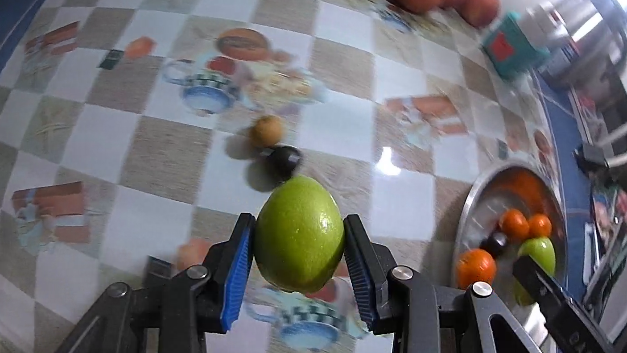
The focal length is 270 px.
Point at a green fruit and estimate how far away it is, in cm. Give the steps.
Location: (299, 223)
Edges: (255, 228), (343, 239)
Apparent span = sqrt((343 - 255)**2 + (239 - 228)**2) = 89 px
Physical span ~ 3.5 cm
Depth = focal length * physical span / apparent span = 270 * 3.5 / 89 = 10.6 cm
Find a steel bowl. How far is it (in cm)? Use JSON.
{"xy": [513, 183], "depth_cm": 23.7}
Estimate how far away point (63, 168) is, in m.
0.17
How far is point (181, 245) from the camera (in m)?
0.17
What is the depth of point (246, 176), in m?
0.20
